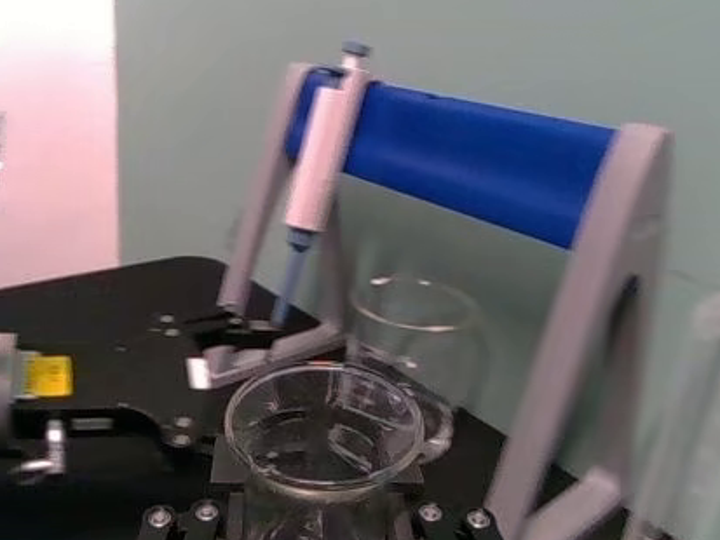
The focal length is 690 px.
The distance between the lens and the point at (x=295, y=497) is 5.8in.
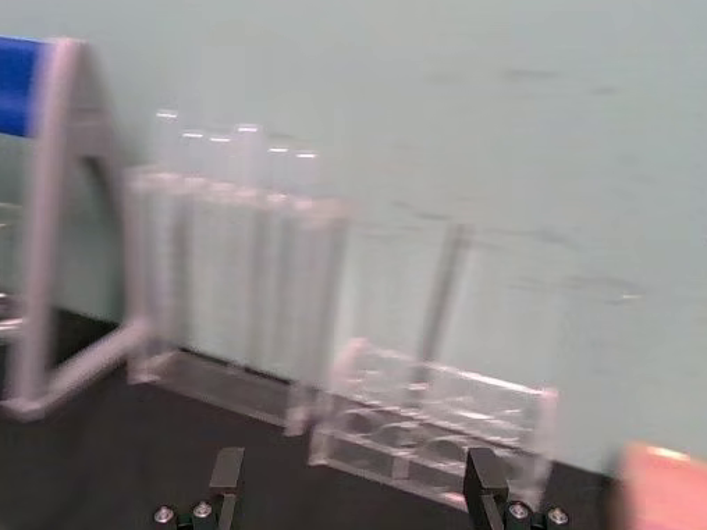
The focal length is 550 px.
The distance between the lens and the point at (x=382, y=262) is 17.5in.
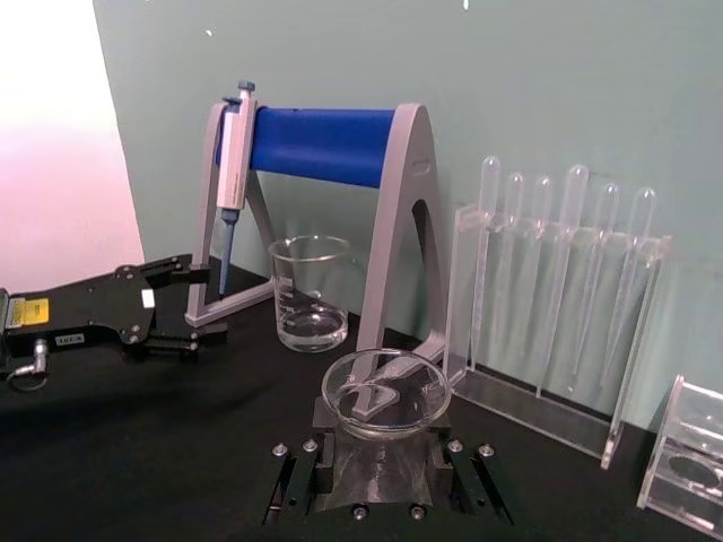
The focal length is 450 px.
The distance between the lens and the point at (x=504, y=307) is 17.9in.
